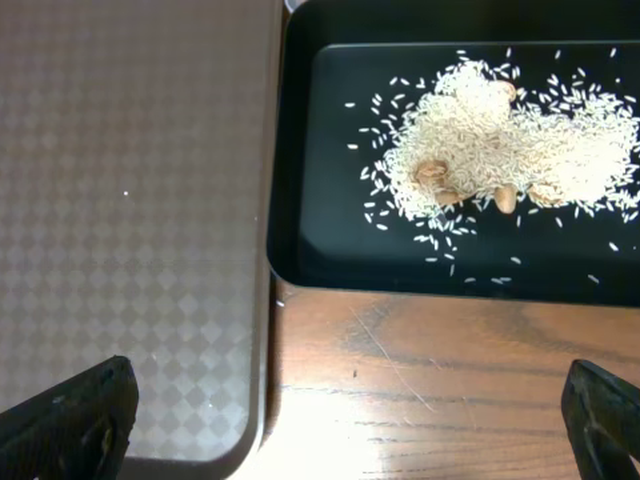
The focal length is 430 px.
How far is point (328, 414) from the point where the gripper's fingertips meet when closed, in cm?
20.3

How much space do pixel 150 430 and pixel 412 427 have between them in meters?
0.177

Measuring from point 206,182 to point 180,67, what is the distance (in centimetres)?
9.4

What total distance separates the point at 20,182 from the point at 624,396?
1.316ft

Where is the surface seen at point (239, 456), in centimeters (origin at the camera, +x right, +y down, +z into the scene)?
(-5.2, 14.1, 28.5)

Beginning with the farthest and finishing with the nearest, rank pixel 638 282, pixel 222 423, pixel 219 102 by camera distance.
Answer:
pixel 219 102
pixel 222 423
pixel 638 282

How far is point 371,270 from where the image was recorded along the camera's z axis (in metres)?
0.286

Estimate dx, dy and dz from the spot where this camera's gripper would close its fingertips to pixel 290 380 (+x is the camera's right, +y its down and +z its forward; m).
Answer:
(-0.025, 0.059, 0.194)

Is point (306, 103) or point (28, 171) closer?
point (306, 103)

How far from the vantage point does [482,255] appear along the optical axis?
272 mm

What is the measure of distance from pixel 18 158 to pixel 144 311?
0.165 metres

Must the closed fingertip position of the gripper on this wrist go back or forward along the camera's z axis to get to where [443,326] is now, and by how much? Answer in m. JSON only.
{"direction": "forward", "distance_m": 0.179}

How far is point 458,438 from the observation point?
26.4 cm

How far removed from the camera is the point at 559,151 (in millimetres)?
267

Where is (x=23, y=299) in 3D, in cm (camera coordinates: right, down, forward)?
(-22.0, 4.4, 33.1)

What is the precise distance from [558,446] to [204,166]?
296mm

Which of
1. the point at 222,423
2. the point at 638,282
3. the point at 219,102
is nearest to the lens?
the point at 638,282

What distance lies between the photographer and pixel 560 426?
0.253m

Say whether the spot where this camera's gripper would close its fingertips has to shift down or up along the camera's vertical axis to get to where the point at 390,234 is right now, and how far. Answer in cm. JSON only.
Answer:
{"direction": "up", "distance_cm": 3.8}

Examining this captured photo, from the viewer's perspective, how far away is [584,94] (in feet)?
0.893

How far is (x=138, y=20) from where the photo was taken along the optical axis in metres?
0.346

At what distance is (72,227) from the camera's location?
332 millimetres

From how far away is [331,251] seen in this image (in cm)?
29.3

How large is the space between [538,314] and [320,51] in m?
0.233

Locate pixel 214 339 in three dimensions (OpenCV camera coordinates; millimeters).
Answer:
(-72, 68, 299)

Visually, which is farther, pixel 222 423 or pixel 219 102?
pixel 219 102

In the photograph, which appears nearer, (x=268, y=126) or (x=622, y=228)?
(x=622, y=228)
